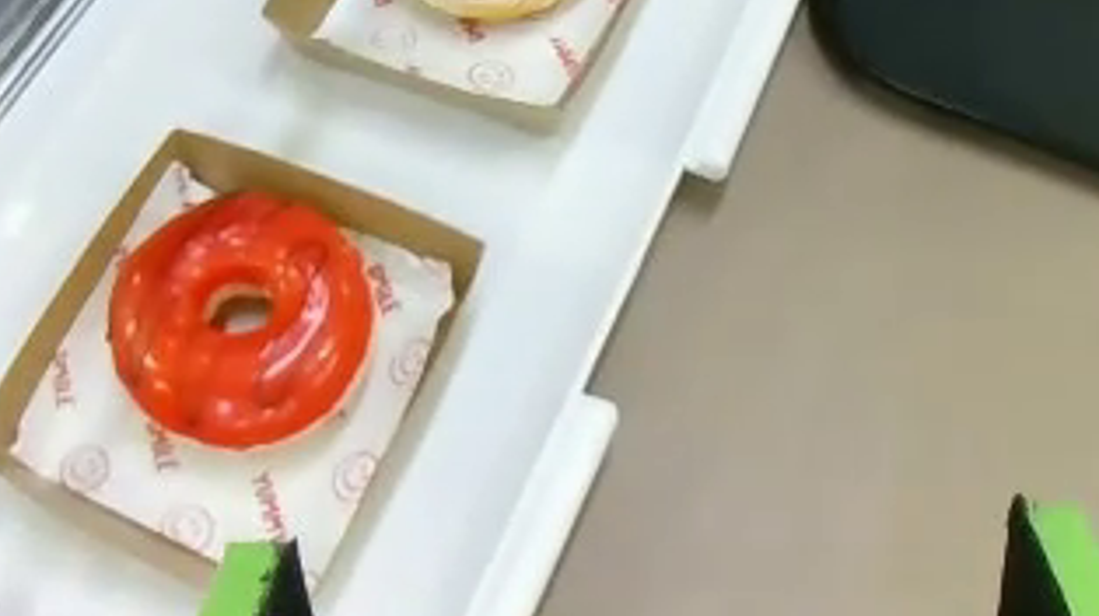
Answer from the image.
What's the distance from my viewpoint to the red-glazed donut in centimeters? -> About 39.9 cm.
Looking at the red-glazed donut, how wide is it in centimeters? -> About 9.1 cm, judging by the image.
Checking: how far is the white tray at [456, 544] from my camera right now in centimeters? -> Roughly 40.3 cm.
